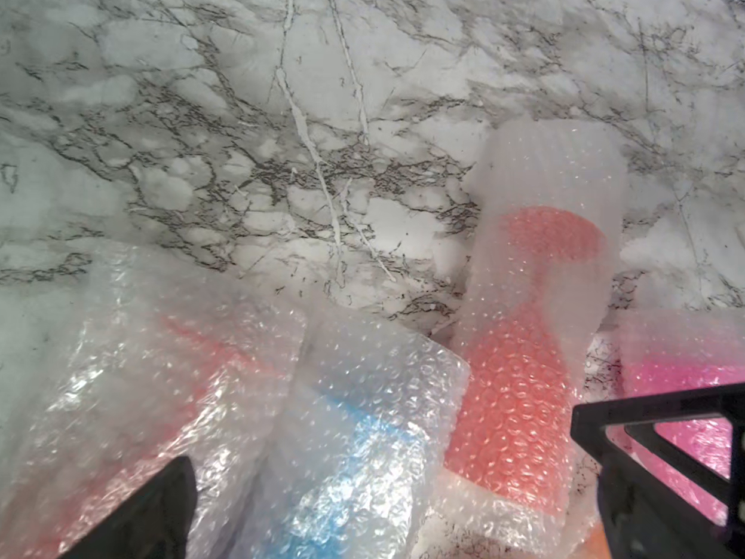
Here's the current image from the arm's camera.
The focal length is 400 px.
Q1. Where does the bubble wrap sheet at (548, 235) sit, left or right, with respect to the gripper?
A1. Right.

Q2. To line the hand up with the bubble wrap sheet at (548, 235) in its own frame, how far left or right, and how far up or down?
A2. 0.103 meters to the right / 0.021 meters down.

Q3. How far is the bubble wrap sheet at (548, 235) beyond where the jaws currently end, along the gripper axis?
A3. 0.171 meters.

